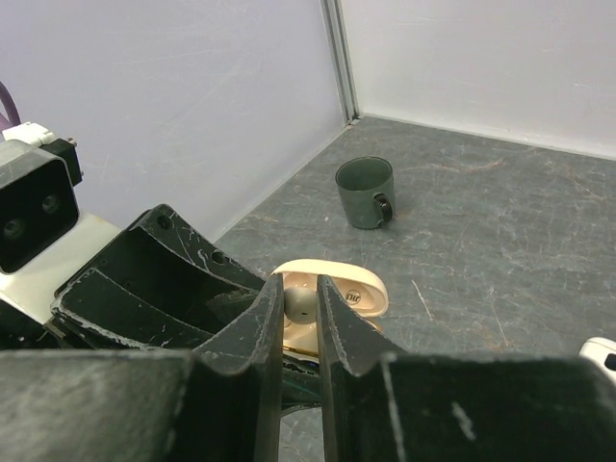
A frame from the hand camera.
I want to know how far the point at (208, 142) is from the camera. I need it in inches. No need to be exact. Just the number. 28
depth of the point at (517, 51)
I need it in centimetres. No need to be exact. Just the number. 62
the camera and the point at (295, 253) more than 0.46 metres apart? yes
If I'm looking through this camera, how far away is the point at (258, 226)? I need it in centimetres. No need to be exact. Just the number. 70
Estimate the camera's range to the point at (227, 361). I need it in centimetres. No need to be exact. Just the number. 7
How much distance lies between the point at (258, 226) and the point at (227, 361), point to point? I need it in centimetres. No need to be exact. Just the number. 63
